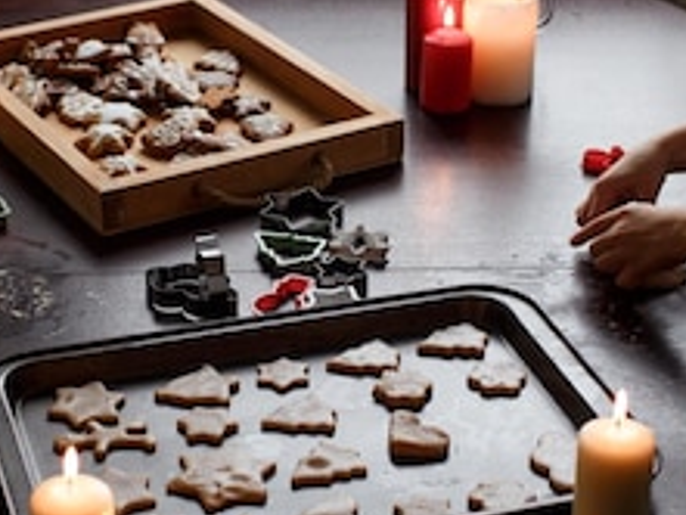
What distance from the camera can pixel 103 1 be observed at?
2121mm

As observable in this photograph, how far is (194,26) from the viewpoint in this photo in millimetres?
2048

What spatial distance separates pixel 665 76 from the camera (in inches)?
77.1

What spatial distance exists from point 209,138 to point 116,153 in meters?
0.09

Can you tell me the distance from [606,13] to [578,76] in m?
0.19

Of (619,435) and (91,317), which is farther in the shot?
(91,317)

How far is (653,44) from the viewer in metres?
2.04

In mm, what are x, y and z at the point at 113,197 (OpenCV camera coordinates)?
(-208, -55, 1626)

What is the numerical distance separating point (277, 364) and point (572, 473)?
0.27 m

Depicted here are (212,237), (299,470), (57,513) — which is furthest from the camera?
(212,237)

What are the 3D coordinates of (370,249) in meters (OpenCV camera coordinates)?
(0.02, -0.01, 1.60)

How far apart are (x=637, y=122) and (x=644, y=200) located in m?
0.18

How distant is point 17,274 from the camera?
1.58 meters

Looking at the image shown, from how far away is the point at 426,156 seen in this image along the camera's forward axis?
179 centimetres

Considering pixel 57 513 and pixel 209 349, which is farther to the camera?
pixel 209 349

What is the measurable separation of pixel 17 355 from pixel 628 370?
1.61ft

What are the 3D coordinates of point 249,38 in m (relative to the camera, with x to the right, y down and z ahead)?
(-0.10, -0.24, 1.95)

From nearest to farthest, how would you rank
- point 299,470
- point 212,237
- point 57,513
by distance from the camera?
1. point 57,513
2. point 299,470
3. point 212,237

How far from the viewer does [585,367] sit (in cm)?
144

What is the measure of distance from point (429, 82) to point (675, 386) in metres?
0.53

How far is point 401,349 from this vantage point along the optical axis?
4.95ft

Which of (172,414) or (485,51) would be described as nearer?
(172,414)

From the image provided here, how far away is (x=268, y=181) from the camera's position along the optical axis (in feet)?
5.61
